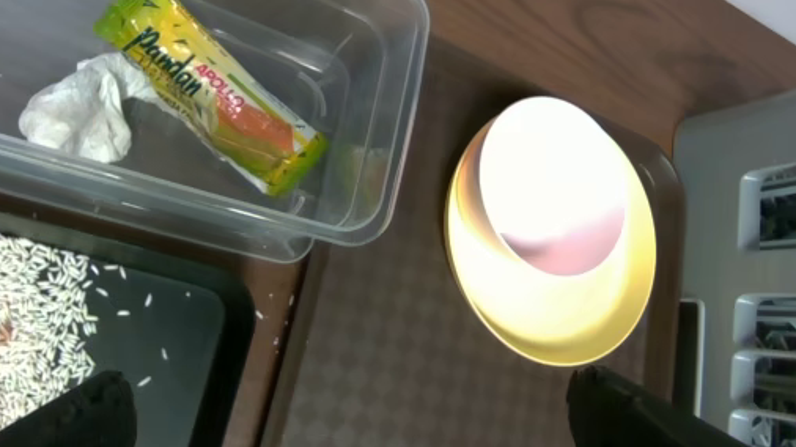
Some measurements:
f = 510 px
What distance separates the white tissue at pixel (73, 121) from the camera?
246 millimeters
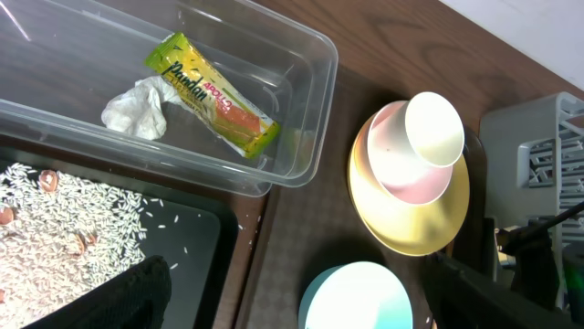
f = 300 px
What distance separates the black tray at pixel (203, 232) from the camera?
288 millimeters
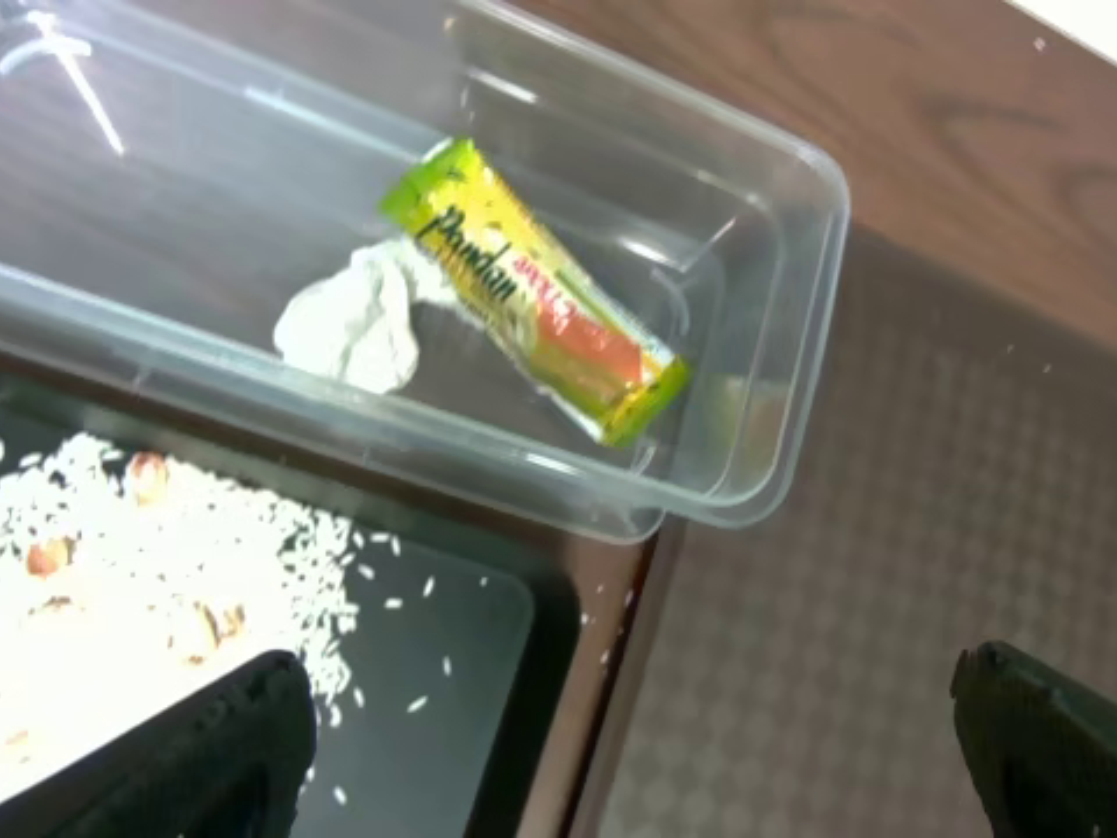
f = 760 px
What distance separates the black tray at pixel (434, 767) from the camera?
280 millimeters
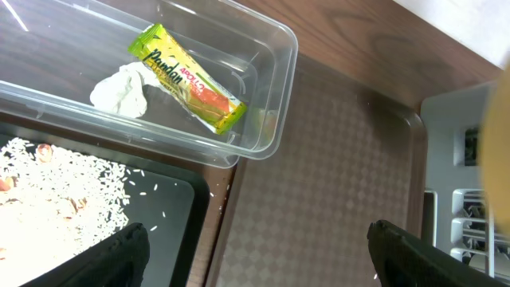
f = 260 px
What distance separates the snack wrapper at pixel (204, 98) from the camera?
297 millimeters
